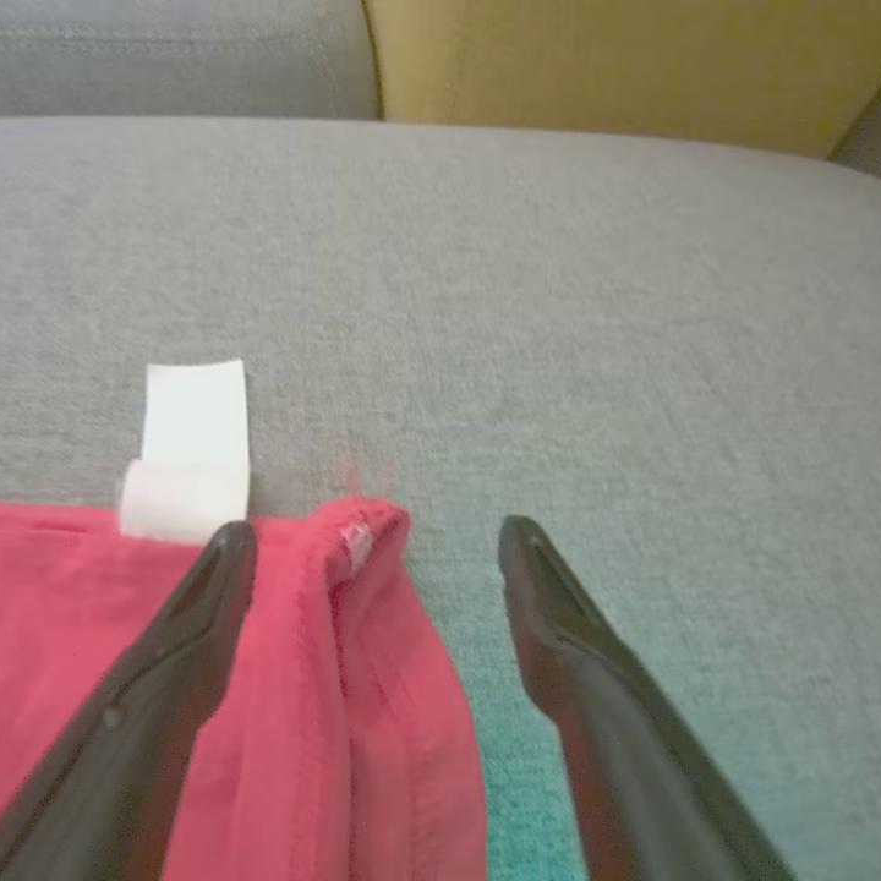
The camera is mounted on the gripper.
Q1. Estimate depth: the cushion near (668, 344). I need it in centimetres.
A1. Around 19.0 cm.

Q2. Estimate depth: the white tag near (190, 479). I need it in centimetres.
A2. Around 13.6 cm.

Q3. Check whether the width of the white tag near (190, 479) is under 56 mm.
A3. Yep.

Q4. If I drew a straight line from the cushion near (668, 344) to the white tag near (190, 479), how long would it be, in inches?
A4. Around 6.0 in.

